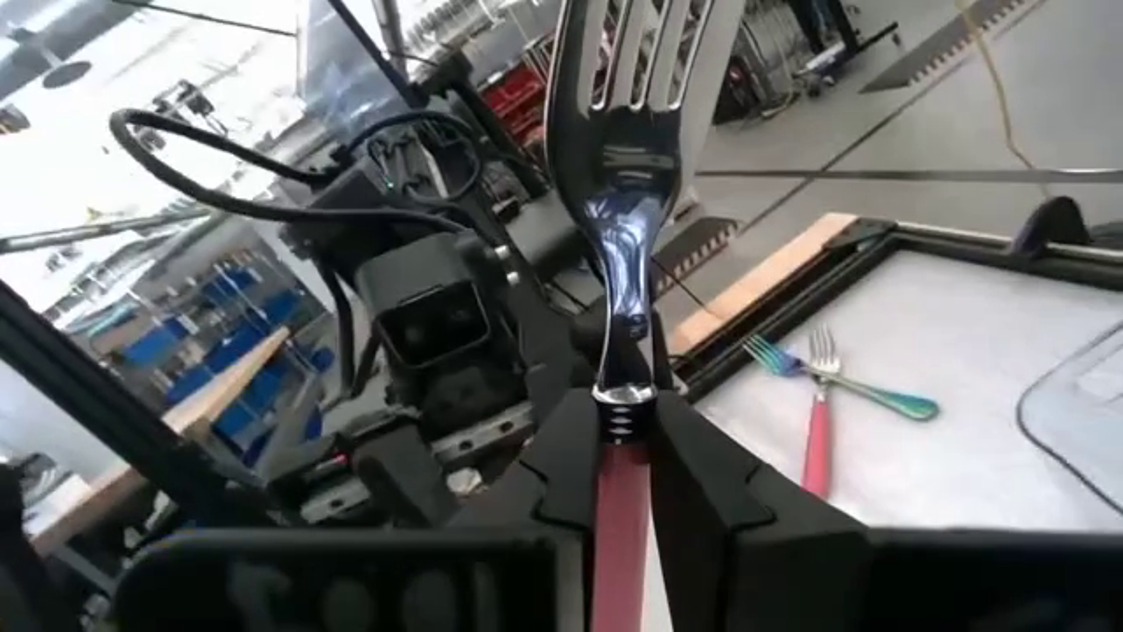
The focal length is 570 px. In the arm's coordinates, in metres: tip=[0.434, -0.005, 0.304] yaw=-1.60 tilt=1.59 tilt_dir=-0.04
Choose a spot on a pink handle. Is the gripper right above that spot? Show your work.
Pink handle: at (618, 460)
Going straight down, the gripper lands at: (623, 416)
Gap right in the image ≈ -0.003 m
Gap up in the image ≈ -0.011 m
Image right, in the arm's axes = (cos(yaw), sin(yaw)) = (cos(-1.60), sin(-1.60)) = (-0.029, -1.000)
Image up, in the arm's axes = (-sin(yaw), cos(yaw)) = (1.000, -0.029)
Move = gap right * image right + gap up * image up = -0.003 * (-0.029, -1.000) + (-0.011) * (1.000, -0.029) = (-0.011, 0.003) m
New position = tip + move = (0.434, -0.005) + (-0.011, 0.003) = (0.423, -0.002) m
Distance to move = sqrt((-0.011)^2 + 0.003^2) = 0.011 m
Lined up (within 0.02 m)? 0.011 < 0.02, so yes
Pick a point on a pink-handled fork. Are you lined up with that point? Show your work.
Pink-handled fork: at (613, 122)
Going straight down, the gripper lands at: (623, 416)
Gap right in the image ≈ 0.029 m
Gap up in the image ≈ 0.012 m
Image right, in the arm's axes = (cos(yaw), sin(yaw)) = (cos(-1.60), sin(-1.60)) = (-0.029, -1.000)
Image up, in the arm's axes = (-sin(yaw), cos(yaw)) = (1.000, -0.029)
Move = gap right * image right + gap up * image up = 0.029 * (-0.029, -1.000) + 0.012 * (1.000, -0.029) = (0.011, -0.029) m
New position = tip + move = (0.434, -0.005) + (0.011, -0.029) = (0.445, -0.034) m
Distance to move = sqrt(0.011^2 + (-0.029)^2) = 0.031 m
Lined up (within 0.02 m)? 0.031 >= 0.02, so no
